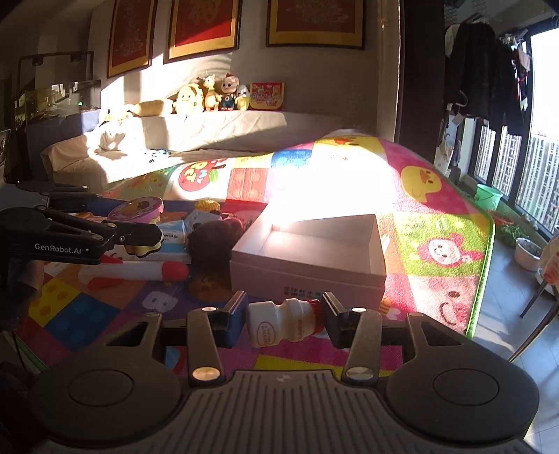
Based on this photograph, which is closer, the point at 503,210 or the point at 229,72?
the point at 229,72

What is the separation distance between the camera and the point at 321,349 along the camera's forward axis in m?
0.273

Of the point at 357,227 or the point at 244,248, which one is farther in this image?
the point at 357,227

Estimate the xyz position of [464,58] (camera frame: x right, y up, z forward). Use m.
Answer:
(1.270, 1.250, 1.169)

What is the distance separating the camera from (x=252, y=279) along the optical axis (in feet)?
1.084

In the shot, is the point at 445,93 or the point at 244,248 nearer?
the point at 244,248

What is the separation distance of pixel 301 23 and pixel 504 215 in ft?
8.217

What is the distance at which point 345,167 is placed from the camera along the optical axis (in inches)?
23.89

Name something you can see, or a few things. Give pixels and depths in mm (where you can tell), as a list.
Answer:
- blue-white packet (174, 237): 396 mm
- box (307, 258)
- dark brown plush (213, 237): 366 mm
- red cap (317, 315): 114 mm
- colourful play mat (436, 216): 512 mm

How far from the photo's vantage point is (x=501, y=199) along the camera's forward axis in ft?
6.987

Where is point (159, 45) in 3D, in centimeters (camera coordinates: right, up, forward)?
(-109.9, 167.5, 164.5)

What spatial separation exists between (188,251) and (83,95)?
3035 millimetres

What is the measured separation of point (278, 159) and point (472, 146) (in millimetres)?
3913

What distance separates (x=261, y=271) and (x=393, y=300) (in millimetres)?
194

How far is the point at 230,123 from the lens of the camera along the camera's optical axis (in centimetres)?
161.0

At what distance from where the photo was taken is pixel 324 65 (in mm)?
1463

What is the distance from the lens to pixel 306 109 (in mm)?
1626

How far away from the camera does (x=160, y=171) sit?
72.4 cm
